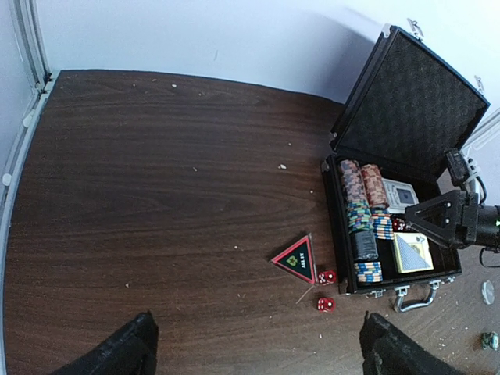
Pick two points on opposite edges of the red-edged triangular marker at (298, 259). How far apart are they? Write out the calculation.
Actual size ≈ 5.8 cm
Edge pixels: (289, 246), (315, 284)
Size in the image = sqrt((315 - 289)^2 + (284 - 246)^2) = 46 px
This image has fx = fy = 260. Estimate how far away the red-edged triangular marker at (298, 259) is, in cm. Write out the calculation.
Distance = focal length * actual size / size in the image = 260 * 5.8 / 46 = 32.8 cm
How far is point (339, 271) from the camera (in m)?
0.33
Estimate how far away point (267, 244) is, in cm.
31.7
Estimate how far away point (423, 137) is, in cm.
39.9
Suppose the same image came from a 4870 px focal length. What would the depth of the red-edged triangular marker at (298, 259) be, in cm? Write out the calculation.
Distance = focal length * actual size / size in the image = 4870 * 5.8 / 46 = 614.0 cm
